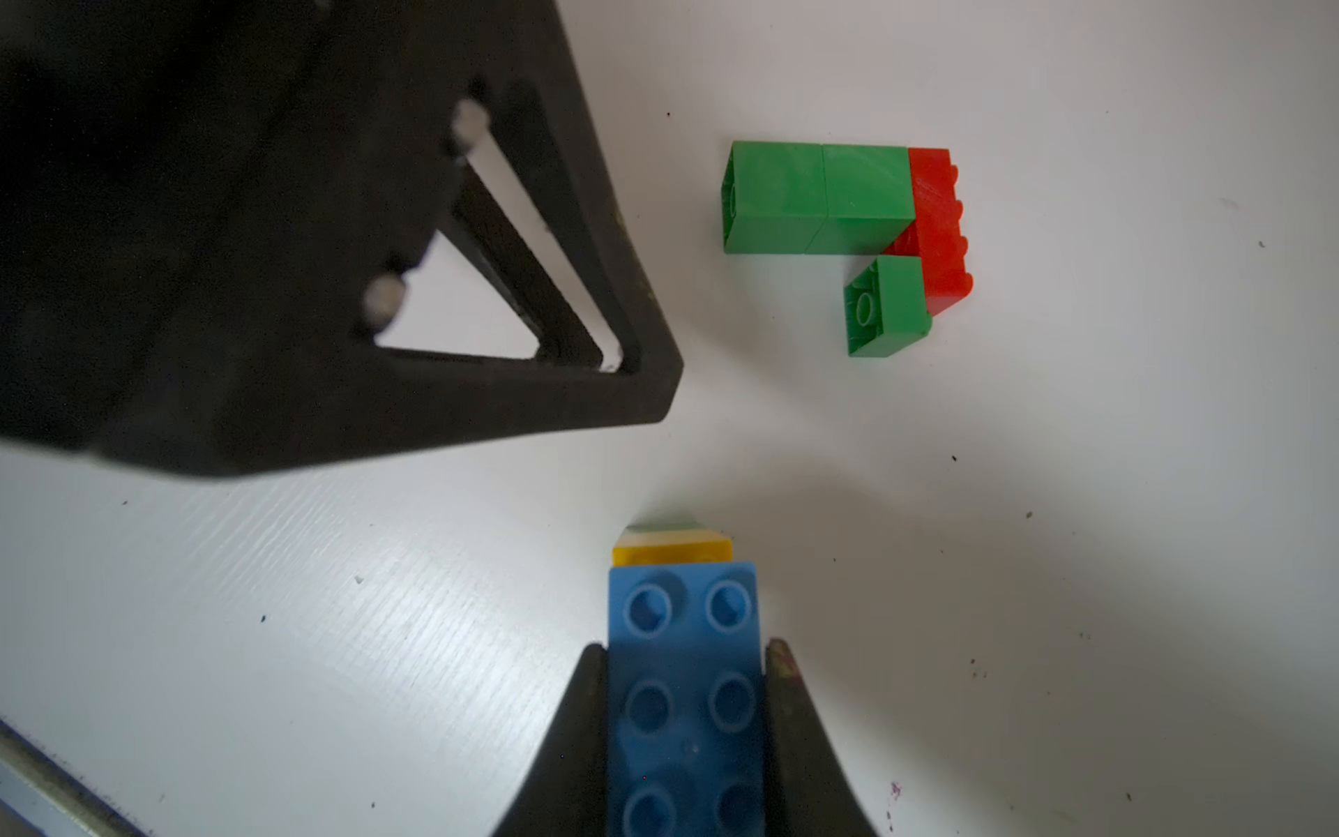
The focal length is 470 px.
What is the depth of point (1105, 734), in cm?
20.6
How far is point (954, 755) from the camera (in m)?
0.20
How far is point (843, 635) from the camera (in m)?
0.20
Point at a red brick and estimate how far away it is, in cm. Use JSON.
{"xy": [939, 216], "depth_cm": 20.6}
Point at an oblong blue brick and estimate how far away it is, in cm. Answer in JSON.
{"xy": [683, 695], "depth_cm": 8.4}
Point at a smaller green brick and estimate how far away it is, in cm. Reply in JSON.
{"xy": [887, 307], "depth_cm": 19.2}
